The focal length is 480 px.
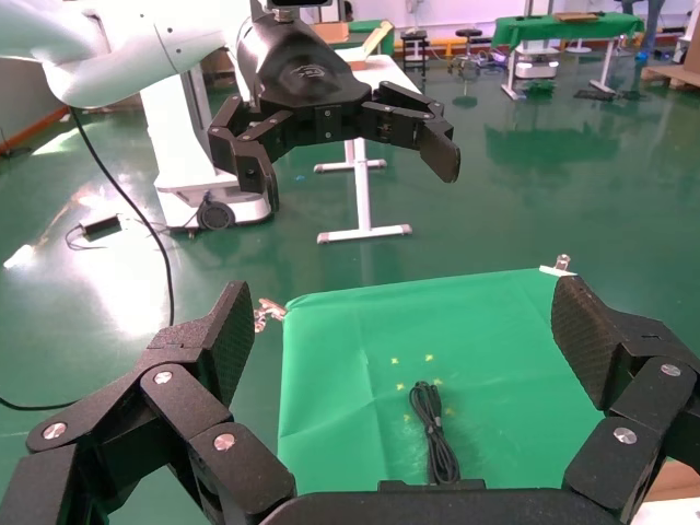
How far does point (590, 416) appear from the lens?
2.217 ft

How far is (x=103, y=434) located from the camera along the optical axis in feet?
0.300

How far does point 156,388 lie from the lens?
0.323 feet

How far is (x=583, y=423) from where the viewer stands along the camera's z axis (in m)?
0.664

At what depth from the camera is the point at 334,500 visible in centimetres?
6.8

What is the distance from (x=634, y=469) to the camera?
0.072 meters

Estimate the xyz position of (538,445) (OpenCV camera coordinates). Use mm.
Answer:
(259, 252, 638)

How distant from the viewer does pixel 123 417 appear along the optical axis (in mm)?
97

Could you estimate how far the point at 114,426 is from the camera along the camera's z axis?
0.094 meters

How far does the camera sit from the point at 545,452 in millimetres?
629
